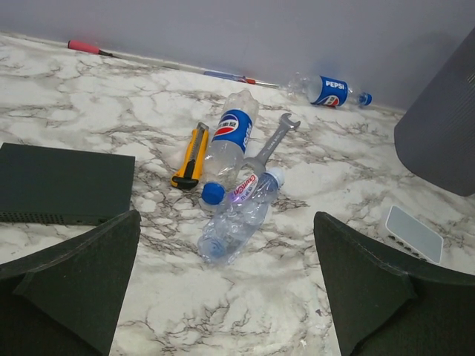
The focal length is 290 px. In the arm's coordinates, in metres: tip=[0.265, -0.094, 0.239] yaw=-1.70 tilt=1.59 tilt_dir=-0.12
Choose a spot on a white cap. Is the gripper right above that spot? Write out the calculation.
White cap: at (276, 172)
Going straight down, the gripper lands at: (173, 330)
Error right in the image: about 0.118 m
Error up in the image: about 0.222 m
Image right, in the arm's axes = (cos(yaw), sin(yaw)) = (cos(-1.70), sin(-1.70)) = (-0.129, -0.992)
Image up, in the arm's axes = (-sin(yaw), cos(yaw)) = (0.992, -0.129)
Move = error right * image right + error up * image up = 0.118 * (-0.129, -0.992) + 0.222 * (0.992, -0.129) = (0.205, -0.146) m
Goal = tip + move = (0.265, -0.094) + (0.205, -0.146) = (0.470, -0.240) m
Length of the move = sqrt(0.205^2 + (-0.146)^2) = 0.252 m
Lined up (within 0.02 m)? 0.252 >= 0.02, so no
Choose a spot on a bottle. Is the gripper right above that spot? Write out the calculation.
Bottle: at (240, 215)
Going straight down, the gripper lands at: (173, 330)
Error right in the image: about 0.069 m
Error up in the image: about 0.152 m
Image right, in the arm's axes = (cos(yaw), sin(yaw)) = (cos(-1.70), sin(-1.70)) = (-0.129, -0.992)
Image up, in the arm's axes = (-sin(yaw), cos(yaw)) = (0.992, -0.129)
Move = error right * image right + error up * image up = 0.069 * (-0.129, -0.992) + 0.152 * (0.992, -0.129) = (0.142, -0.088) m
Goal = tip + move = (0.265, -0.094) + (0.142, -0.088) = (0.407, -0.182) m
Length of the move = sqrt(0.142^2 + (-0.088)^2) = 0.167 m
Lined up (within 0.02 m)? 0.167 >= 0.02, so no
